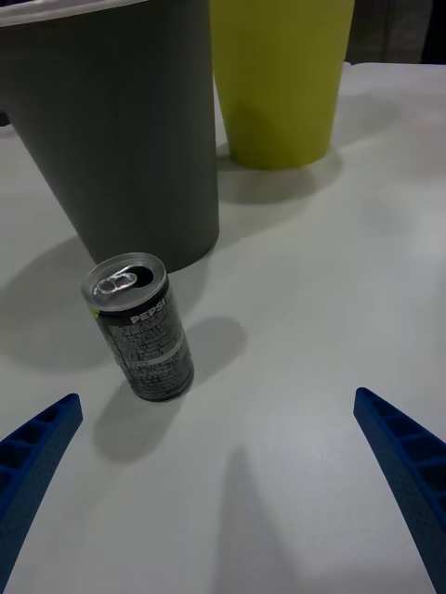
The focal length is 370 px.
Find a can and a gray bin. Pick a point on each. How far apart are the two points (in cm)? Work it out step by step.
Can: at (138, 327), depth ≈ 22.0 cm
Gray bin: at (120, 131), depth ≈ 26.9 cm
Offset in the image plane ≈ 14.4 cm
Depth offset = 26.9 − 22.0 = 4.9 cm
Total distance = √(offset in the image plane² + depth offset²) = √(14.4² + 4.9²) = 15.2 cm
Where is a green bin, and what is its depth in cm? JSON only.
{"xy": [280, 79], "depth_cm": 43.5}
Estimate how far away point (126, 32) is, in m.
0.23
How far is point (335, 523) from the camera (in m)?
0.21
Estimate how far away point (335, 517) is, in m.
0.21
